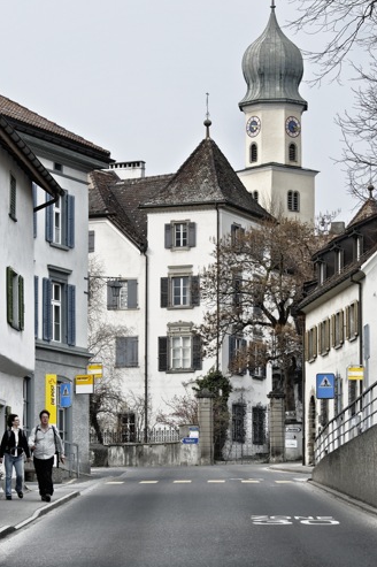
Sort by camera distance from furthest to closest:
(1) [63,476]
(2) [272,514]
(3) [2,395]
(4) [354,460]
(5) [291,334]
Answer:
(5) [291,334]
(1) [63,476]
(3) [2,395]
(4) [354,460]
(2) [272,514]

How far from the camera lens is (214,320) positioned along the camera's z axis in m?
74.8

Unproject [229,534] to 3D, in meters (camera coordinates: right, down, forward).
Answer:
(0.50, 3.07, 18.69)

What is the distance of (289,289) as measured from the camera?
7271 cm

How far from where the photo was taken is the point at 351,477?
2938 centimetres

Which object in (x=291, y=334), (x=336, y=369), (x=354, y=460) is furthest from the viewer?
(x=291, y=334)

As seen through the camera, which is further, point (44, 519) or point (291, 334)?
point (291, 334)

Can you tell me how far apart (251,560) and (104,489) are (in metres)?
20.4

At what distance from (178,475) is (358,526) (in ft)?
90.6

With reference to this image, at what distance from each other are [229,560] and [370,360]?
41865 millimetres

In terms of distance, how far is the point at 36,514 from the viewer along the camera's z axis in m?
23.5

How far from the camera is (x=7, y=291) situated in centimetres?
3676

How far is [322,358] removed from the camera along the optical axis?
64691 mm

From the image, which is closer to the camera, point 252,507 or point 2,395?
point 252,507

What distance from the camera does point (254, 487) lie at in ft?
111

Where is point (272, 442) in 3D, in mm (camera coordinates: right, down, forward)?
(3992, 7496, 71999)

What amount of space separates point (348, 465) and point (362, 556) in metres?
14.0

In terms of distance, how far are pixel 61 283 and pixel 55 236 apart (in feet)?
5.48

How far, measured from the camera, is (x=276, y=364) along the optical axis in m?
78.6

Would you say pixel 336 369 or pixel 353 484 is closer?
pixel 353 484

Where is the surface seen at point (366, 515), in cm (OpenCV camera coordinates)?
(273, 357, 2343)

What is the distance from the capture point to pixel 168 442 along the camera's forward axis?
76.0 meters

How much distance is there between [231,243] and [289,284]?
6.26 m
